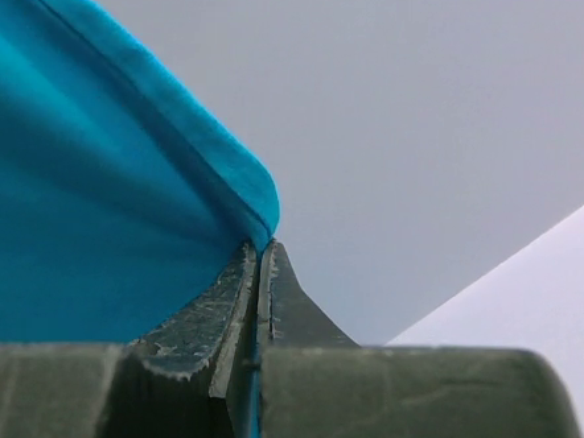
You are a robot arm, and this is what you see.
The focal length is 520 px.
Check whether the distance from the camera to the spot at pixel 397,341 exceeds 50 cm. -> Yes.
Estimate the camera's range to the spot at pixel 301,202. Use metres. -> 0.805
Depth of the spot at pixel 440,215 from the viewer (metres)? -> 0.755
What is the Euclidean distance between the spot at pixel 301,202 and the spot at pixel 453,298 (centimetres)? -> 27.5
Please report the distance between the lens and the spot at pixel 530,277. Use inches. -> 26.9
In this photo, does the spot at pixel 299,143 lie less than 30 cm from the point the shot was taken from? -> No.
